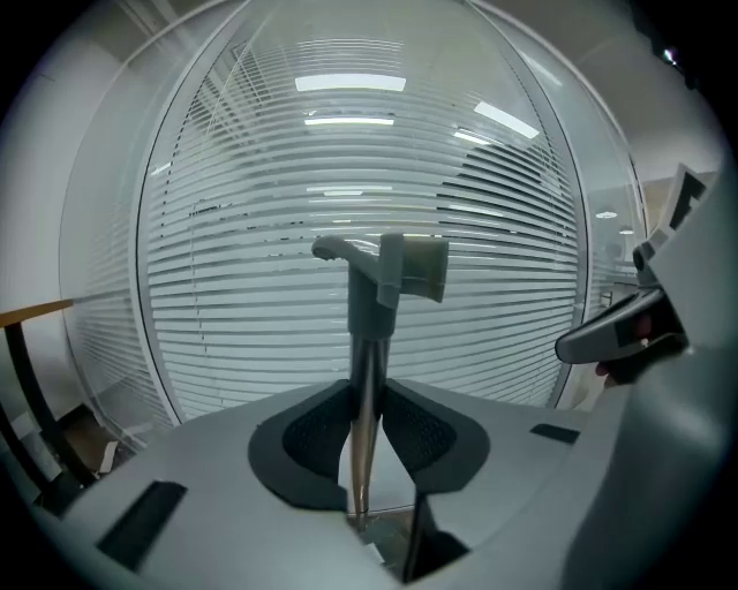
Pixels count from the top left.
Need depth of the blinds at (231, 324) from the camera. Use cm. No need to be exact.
About 22cm.
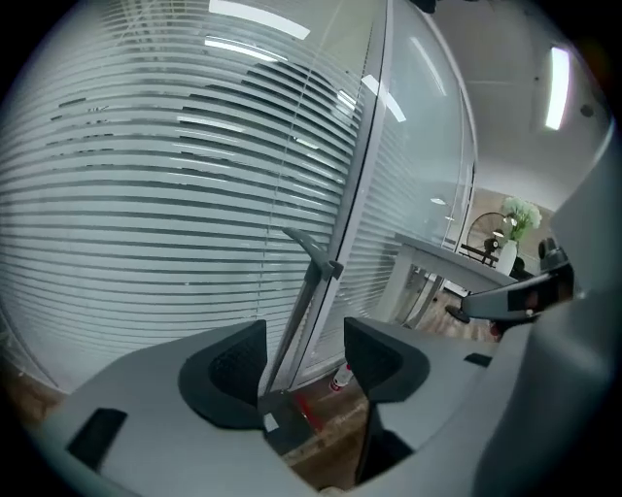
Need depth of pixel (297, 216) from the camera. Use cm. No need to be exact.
About 26cm.
